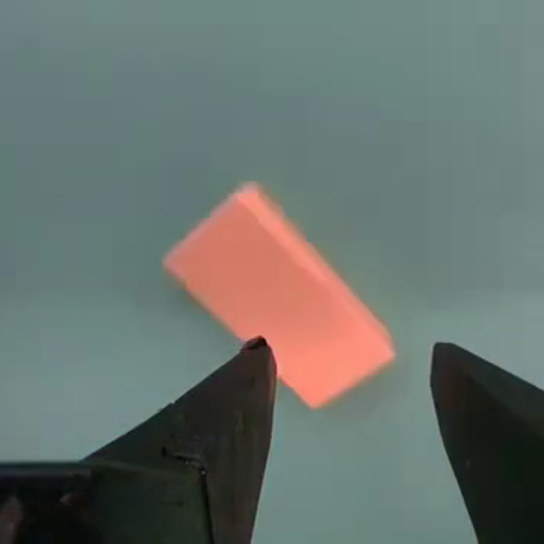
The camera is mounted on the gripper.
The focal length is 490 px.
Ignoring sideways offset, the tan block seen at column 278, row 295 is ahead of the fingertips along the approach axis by 0.031 m.
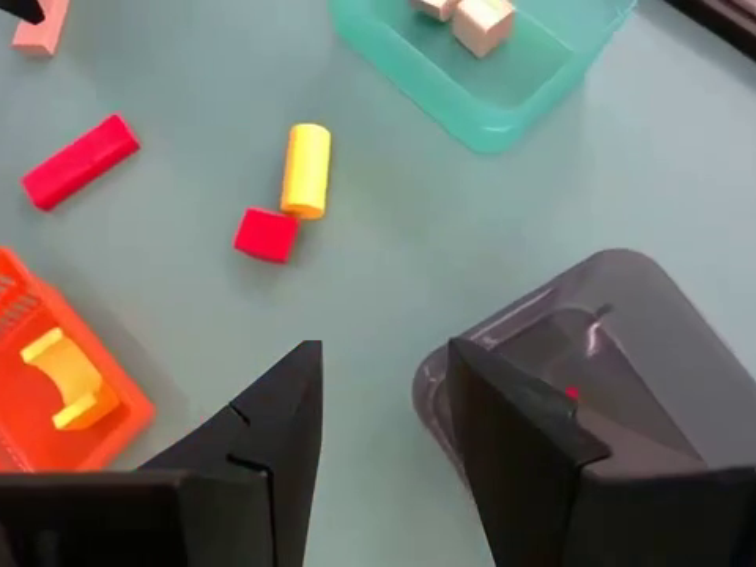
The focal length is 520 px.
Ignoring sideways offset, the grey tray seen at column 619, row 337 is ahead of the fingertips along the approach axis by 0.187 m.
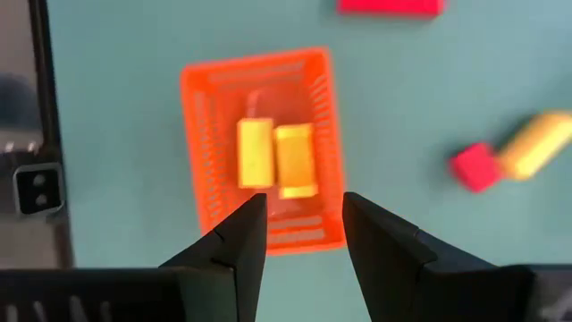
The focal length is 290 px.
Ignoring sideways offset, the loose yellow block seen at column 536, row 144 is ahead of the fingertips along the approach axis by 0.136 m.
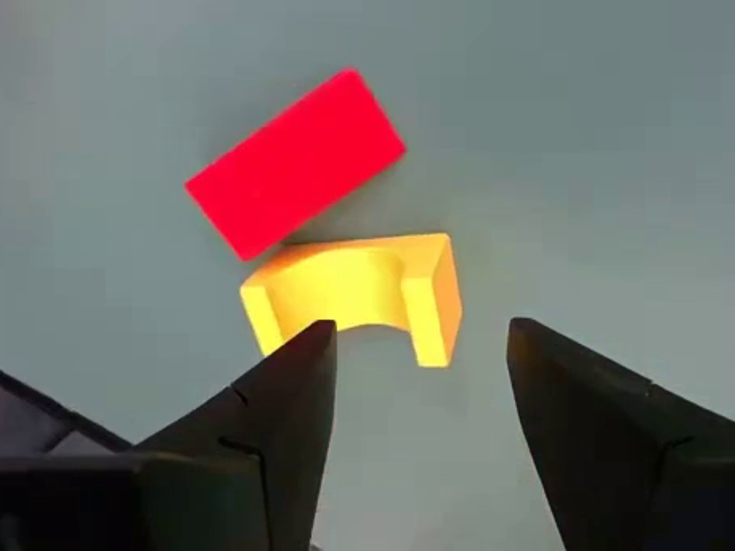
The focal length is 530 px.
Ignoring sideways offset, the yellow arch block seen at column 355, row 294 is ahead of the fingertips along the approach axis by 0.052 m.
